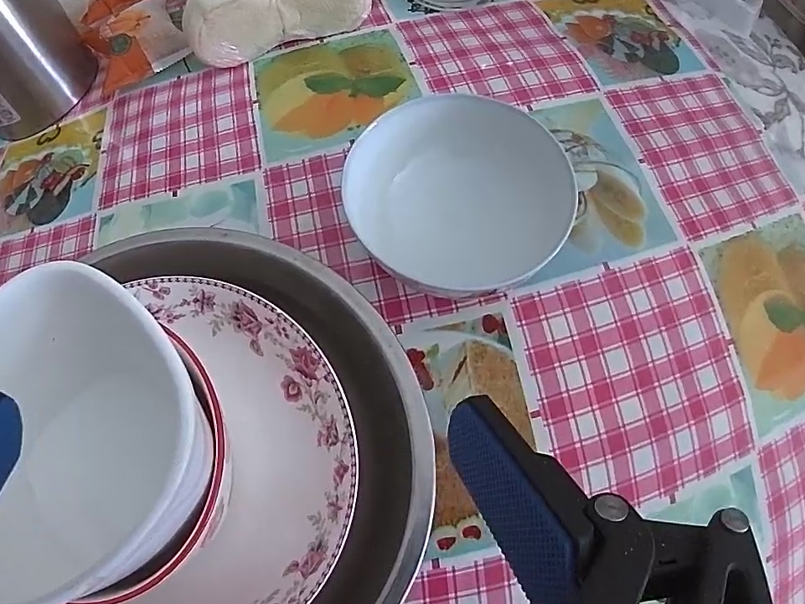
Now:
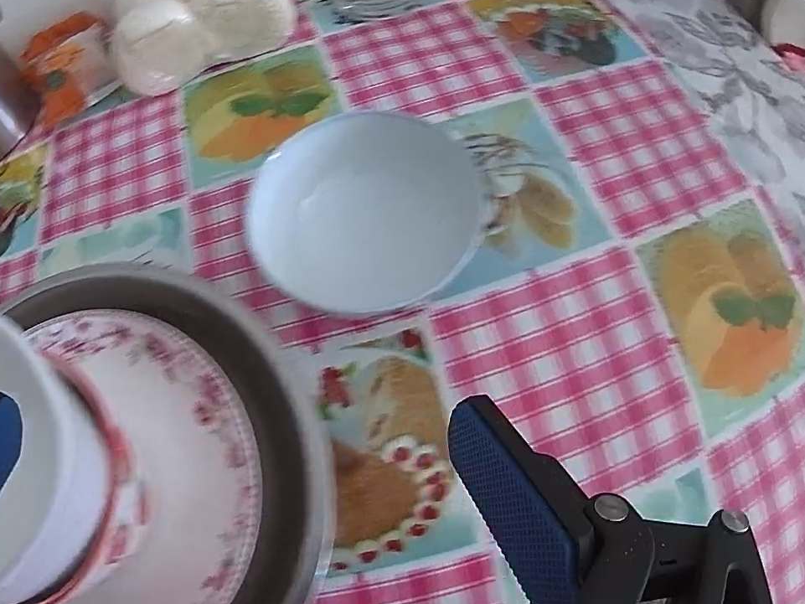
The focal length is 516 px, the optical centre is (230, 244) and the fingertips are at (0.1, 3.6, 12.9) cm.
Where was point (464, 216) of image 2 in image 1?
[558, 205]
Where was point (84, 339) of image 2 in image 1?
[159, 306]
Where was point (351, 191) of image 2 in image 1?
[444, 171]
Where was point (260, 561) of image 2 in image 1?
[354, 544]
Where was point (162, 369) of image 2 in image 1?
[248, 340]
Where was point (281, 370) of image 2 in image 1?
[383, 344]
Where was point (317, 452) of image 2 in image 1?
[422, 428]
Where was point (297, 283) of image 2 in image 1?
[392, 259]
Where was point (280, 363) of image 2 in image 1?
[381, 337]
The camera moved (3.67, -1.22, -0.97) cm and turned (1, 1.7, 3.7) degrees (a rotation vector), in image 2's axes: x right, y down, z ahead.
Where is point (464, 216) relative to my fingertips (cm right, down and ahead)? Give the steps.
Same point in image 1: (558, 205)
Lens distortion: too large to triangulate
Depth ≈ 22.4 cm
Right of the camera ≈ 11.0 cm
Down from the camera ≈ -1.3 cm
Offset = (right, down, depth) - fingertips = (11.0, -1.3, 22.4) - (0.1, 3.6, 12.9) = (10.9, -4.9, 9.5) cm
Between the fingers? no
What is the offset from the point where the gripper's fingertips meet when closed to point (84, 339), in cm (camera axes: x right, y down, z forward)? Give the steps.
Same point in image 1: (159, 306)
Lens distortion: too large to triangulate
Depth ≈ 26.0 cm
Right of the camera ≈ -7.7 cm
Down from the camera ≈ 5.0 cm
Offset = (right, down, depth) - fingertips = (-7.7, 5.0, 26.0) - (0.1, 3.6, 12.9) = (-7.8, 1.4, 13.1) cm
Between the fingers? no
